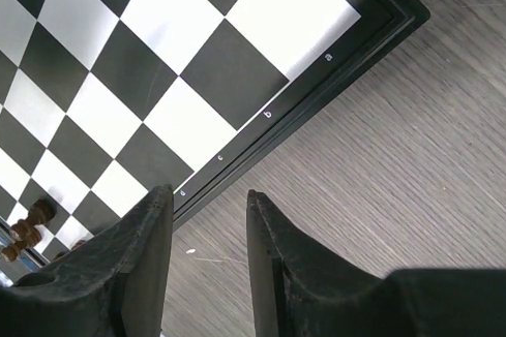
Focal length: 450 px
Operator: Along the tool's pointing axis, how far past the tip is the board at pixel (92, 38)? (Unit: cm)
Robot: Roughly 8.8 cm ahead of the tips.
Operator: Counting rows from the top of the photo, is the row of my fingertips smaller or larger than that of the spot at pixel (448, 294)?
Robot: The row number is smaller for the fingertips.
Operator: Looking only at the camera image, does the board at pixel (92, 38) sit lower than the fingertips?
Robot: No.
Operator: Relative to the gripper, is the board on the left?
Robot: Yes
